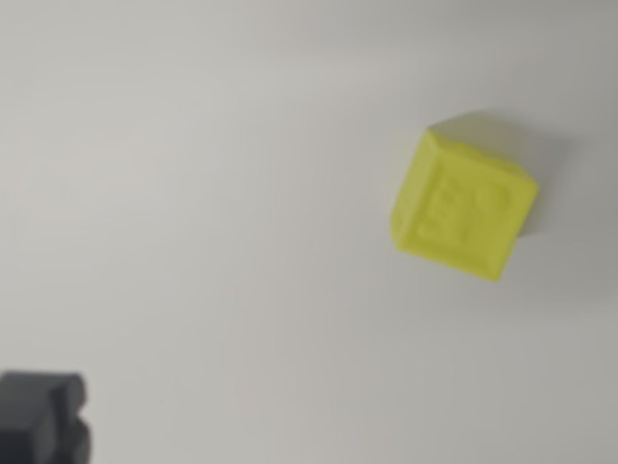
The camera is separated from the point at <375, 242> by 0.395 meters.
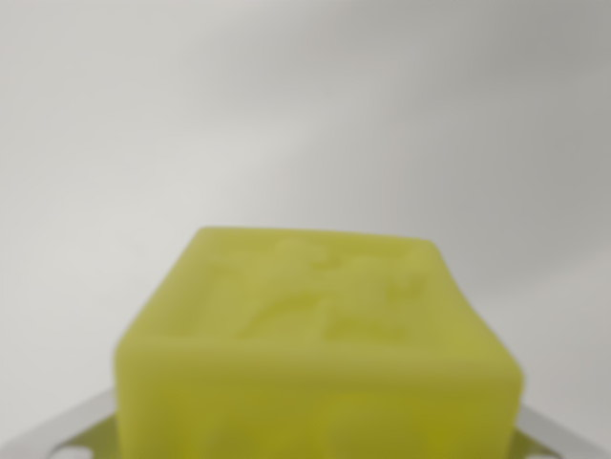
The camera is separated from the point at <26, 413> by 0.362 meters.
